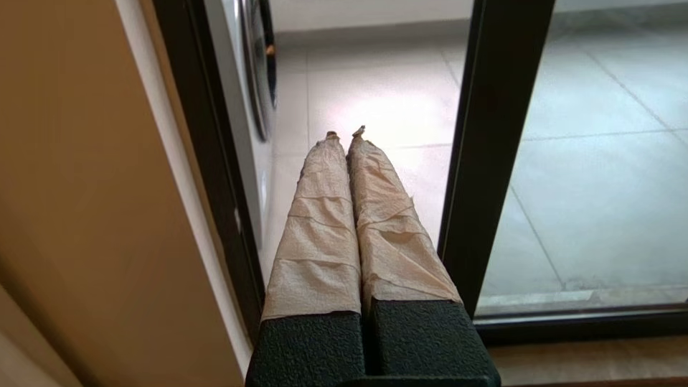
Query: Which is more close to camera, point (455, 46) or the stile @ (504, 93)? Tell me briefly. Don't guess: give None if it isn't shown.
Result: The closer one is the stile @ (504, 93).
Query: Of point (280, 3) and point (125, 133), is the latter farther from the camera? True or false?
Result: false
